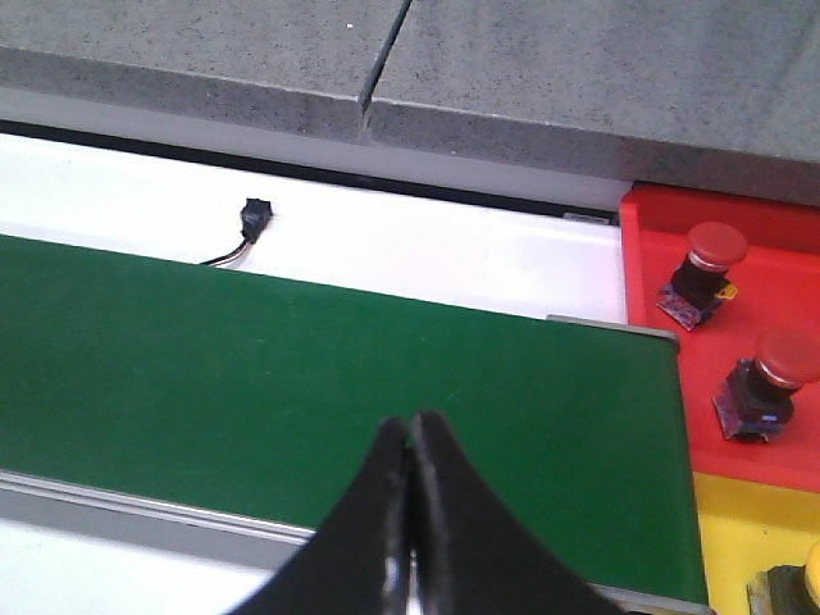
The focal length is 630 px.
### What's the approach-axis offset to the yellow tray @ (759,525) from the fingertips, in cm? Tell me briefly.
Roughly 20.4 centimeters.

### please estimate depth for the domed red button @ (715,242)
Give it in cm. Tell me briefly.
About 41.6 centimeters from the camera.

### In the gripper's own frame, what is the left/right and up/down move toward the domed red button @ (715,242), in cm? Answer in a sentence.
It's 19.7 centimeters right and 4.4 centimeters down in the gripper's frame.

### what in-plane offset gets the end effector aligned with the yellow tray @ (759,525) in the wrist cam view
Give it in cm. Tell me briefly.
Roughly 20.1 centimeters right and 18.7 centimeters down.

